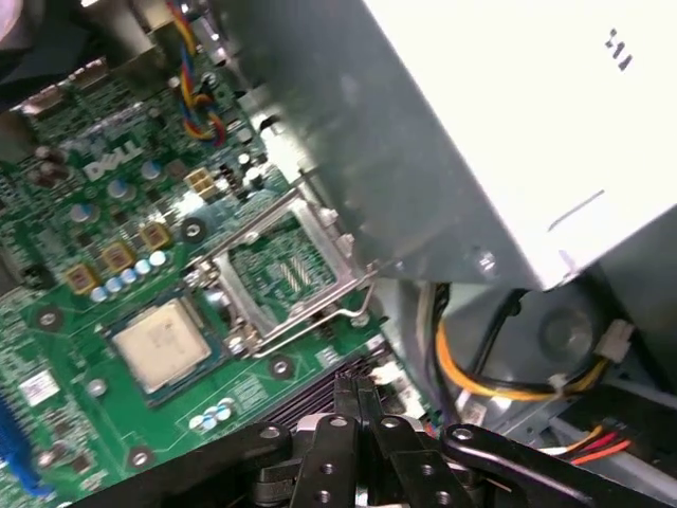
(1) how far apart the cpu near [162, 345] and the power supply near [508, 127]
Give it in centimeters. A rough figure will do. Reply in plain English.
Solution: The estimated distance from the power supply near [508, 127] to the cpu near [162, 345] is 17 centimeters.
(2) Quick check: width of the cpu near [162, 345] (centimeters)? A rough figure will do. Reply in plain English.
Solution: In reality, the cpu near [162, 345] is 3 centimeters wide.
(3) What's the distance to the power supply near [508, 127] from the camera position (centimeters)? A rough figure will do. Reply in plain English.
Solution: The range from the camera to the power supply near [508, 127] is 6 centimeters.
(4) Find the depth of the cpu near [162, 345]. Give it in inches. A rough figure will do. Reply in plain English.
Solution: The estimated depth of the cpu near [162, 345] from the camera is 7 inches.
